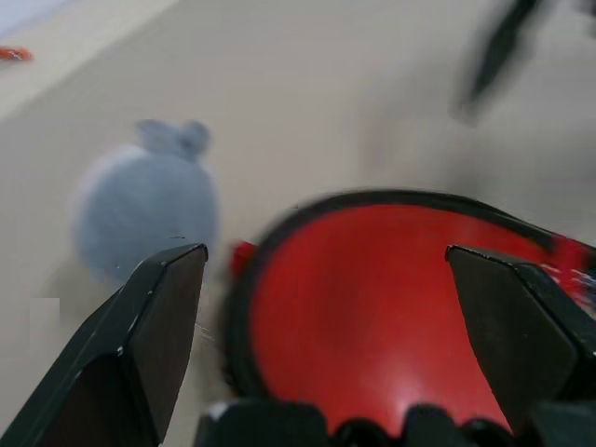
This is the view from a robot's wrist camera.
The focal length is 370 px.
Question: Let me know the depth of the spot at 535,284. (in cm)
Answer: around 7.1 centimeters

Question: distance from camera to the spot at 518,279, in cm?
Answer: around 7.3 centimeters

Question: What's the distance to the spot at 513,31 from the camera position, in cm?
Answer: around 18.3 centimeters

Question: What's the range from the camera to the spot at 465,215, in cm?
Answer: around 22.3 centimeters

